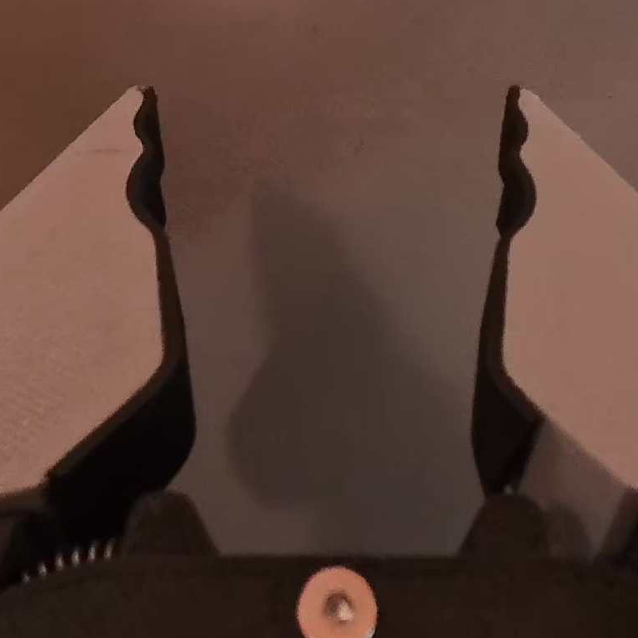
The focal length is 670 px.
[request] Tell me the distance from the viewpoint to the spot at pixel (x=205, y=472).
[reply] approximately 16.3 cm
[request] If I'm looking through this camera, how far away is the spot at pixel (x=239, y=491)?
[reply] approximately 16.3 cm
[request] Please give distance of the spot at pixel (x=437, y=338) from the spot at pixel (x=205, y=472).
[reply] approximately 6.4 cm
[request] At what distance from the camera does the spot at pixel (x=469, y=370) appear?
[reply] approximately 17.5 cm
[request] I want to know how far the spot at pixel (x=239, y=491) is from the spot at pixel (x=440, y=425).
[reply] approximately 4.9 cm
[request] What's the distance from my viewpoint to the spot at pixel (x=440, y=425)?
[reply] approximately 17.1 cm
